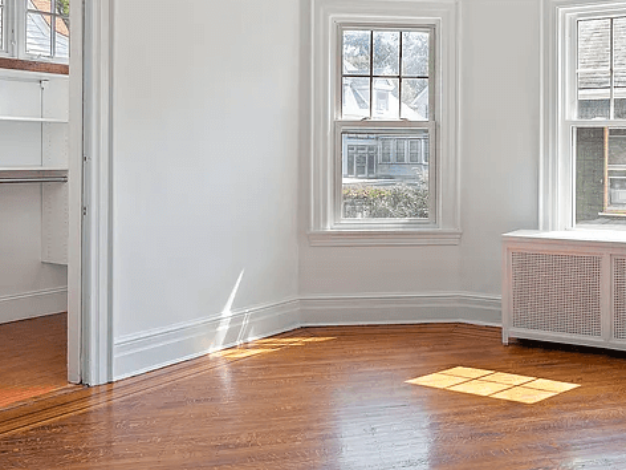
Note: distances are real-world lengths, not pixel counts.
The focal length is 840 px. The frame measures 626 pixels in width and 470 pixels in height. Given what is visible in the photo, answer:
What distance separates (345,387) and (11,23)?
372 centimetres

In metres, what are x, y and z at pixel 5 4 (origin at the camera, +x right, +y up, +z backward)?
(-2.09, 1.64, -6.31)

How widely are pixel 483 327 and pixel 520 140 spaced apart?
1.31 meters

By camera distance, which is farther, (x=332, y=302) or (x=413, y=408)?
(x=332, y=302)

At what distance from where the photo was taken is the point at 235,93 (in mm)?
5326

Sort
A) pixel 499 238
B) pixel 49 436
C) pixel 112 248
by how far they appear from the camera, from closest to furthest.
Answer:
pixel 49 436
pixel 112 248
pixel 499 238

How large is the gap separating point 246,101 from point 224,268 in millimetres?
1042

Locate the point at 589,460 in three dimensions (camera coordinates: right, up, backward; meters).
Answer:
(1.09, -0.89, -3.24)

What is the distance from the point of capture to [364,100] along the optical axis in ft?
19.3

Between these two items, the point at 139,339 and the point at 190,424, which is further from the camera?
the point at 139,339

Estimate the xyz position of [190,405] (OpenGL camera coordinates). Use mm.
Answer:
(-546, -799, -4323)

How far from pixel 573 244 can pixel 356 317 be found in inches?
67.1

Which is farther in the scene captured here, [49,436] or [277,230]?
[277,230]

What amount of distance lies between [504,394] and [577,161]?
184 cm

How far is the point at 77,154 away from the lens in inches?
185

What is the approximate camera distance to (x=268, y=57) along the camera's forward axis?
5.54m

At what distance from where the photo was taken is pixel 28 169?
6275mm

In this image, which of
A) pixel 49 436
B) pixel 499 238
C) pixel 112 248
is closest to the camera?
pixel 49 436

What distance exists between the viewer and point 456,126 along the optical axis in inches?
224

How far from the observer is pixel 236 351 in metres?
5.37

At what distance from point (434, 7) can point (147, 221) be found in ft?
7.84

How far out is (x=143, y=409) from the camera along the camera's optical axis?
4.30 metres

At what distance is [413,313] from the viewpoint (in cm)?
591
